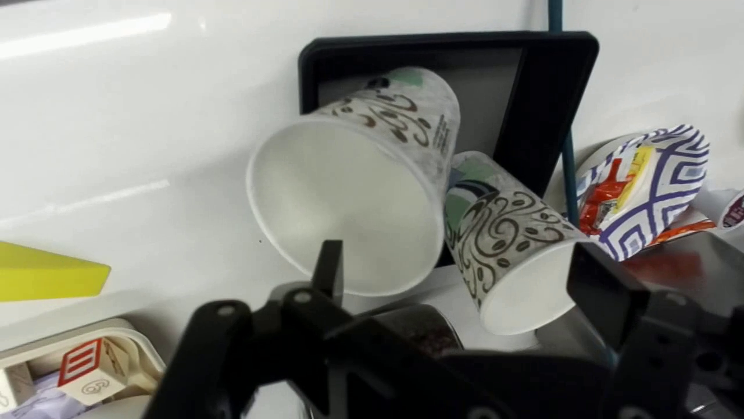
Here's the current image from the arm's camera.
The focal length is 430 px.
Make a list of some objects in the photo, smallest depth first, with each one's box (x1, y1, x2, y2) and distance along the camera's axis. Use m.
1. patterned paper cup: [246, 68, 460, 296]; 0.170 m
2. patterned paper cup: [445, 151, 589, 335]; 0.241 m
3. yellow block: [0, 242, 110, 301]; 0.260 m
4. wooden letter block: [0, 364, 35, 414]; 0.289 m
5. wooden letter block: [58, 338, 129, 406]; 0.290 m
6. black tray: [299, 31, 599, 196]; 0.297 m
7. beige plastic container: [0, 318, 165, 399]; 0.305 m
8. patterned paper bowl: [577, 125, 709, 261]; 0.398 m

